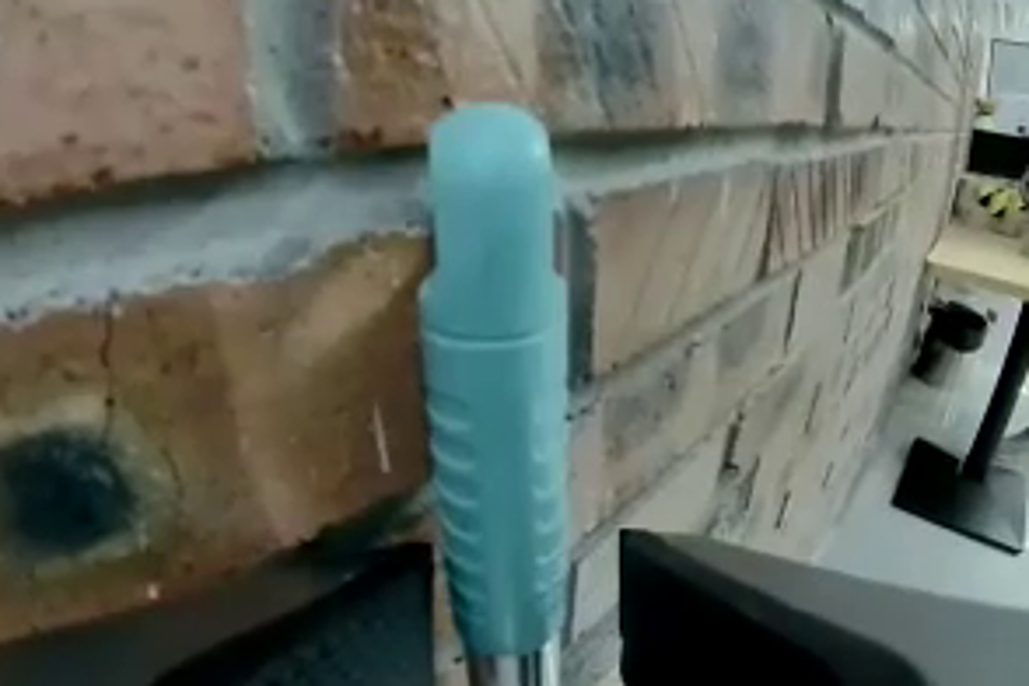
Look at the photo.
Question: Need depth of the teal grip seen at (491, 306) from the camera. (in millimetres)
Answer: 80

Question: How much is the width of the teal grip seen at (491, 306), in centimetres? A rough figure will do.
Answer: 2

